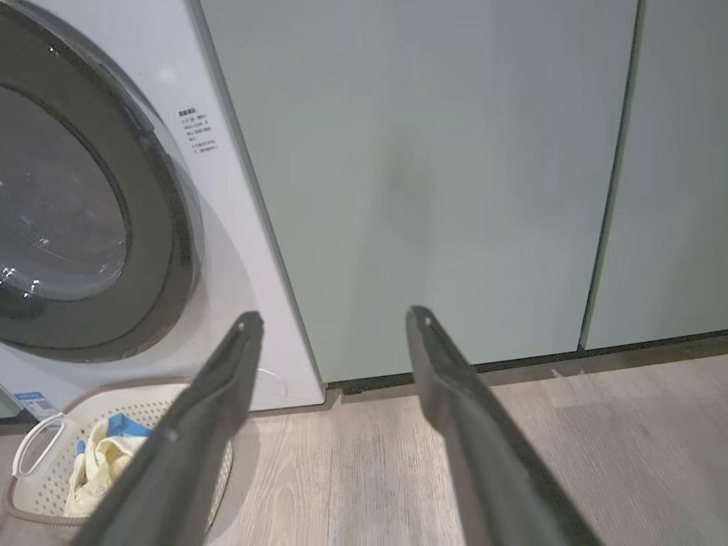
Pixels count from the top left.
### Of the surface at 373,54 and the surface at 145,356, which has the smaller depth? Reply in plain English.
Comparing how far the surface at 373,54 and the surface at 145,356 are from the camera, the nearer is the surface at 373,54.

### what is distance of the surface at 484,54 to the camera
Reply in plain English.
Judging by eye, the surface at 484,54 is 373 millimeters from the camera.

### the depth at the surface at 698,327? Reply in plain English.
Looking through the camera, the surface at 698,327 is about 589 millimeters away.

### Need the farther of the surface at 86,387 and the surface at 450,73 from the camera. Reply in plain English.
Comparing the surface at 450,73 and the surface at 86,387, the more distant object is the surface at 86,387.

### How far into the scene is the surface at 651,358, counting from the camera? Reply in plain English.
The range from the camera to the surface at 651,358 is 669 millimeters.

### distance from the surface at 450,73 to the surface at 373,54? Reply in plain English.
In the real scene, the surface at 450,73 and the surface at 373,54 are separated by 81 millimeters, point to point.

